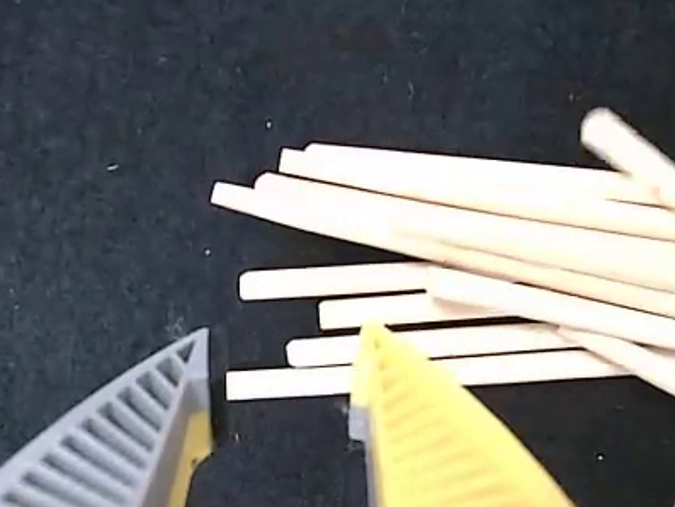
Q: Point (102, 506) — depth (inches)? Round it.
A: 4 inches
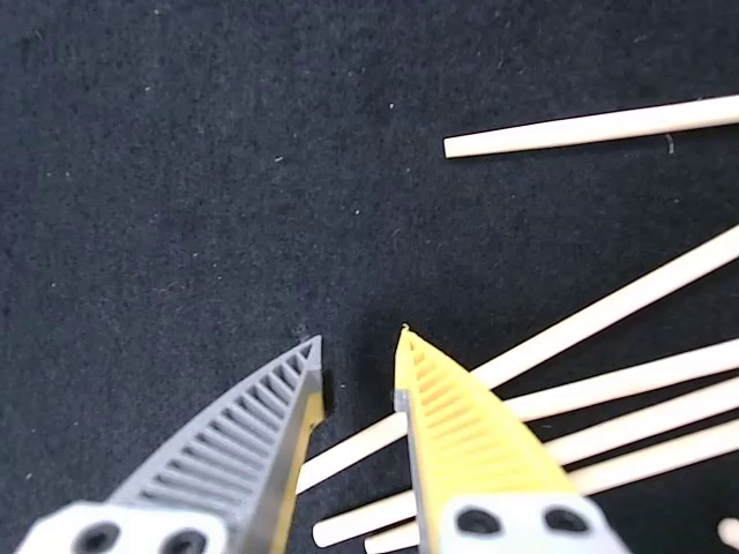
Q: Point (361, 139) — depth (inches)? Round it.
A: 5 inches
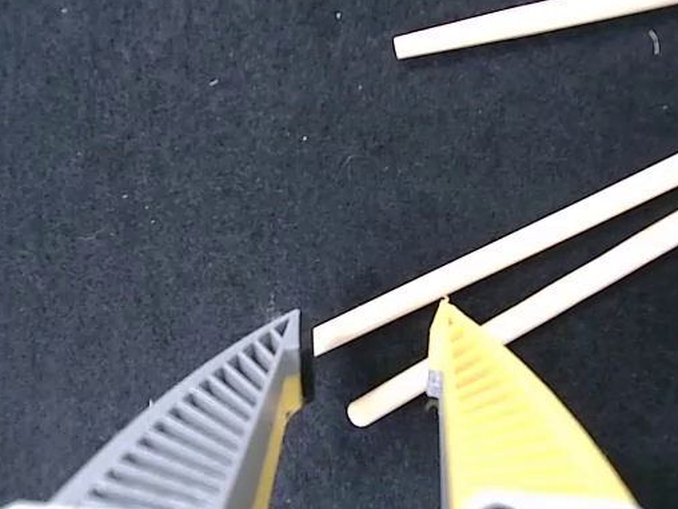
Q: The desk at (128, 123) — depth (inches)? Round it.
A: 6 inches
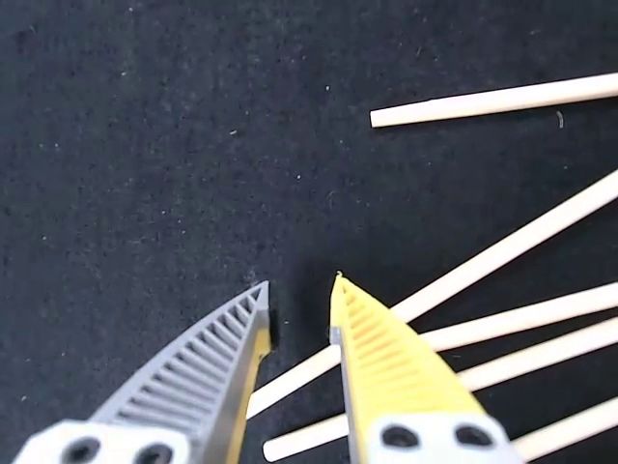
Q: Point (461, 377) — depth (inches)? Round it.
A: 5 inches
